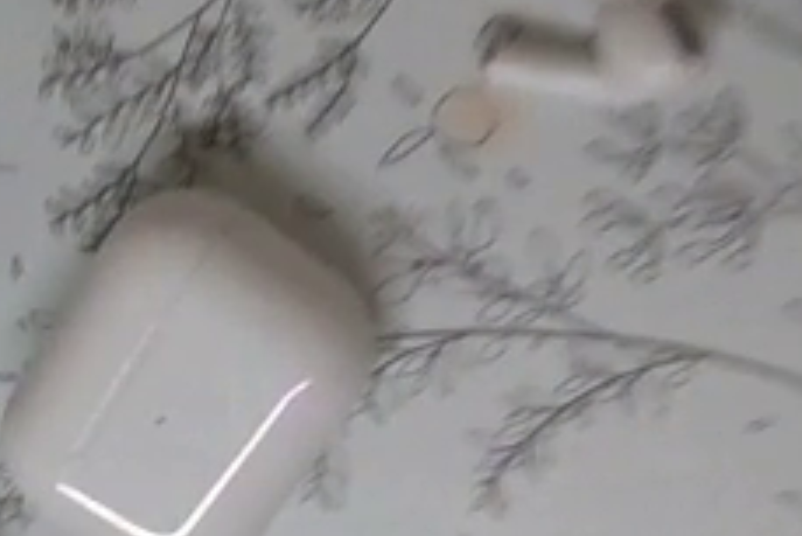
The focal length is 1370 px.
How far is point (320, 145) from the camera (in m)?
0.208
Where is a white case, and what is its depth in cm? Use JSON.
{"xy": [183, 369], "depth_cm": 20.3}
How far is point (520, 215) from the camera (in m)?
0.207
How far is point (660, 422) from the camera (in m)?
0.213
